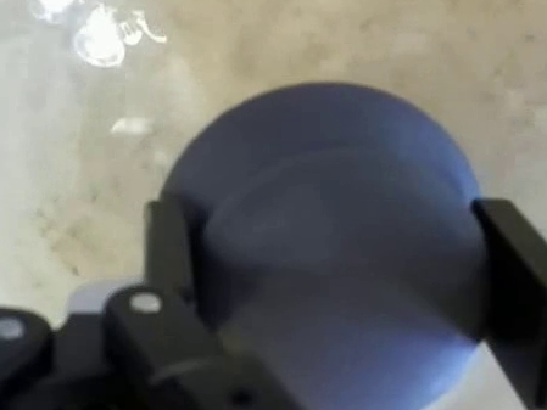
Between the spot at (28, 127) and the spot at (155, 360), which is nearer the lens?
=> spot at (155, 360)
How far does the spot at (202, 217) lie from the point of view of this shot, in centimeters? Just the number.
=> 15.6
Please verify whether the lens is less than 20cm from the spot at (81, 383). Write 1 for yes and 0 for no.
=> 1
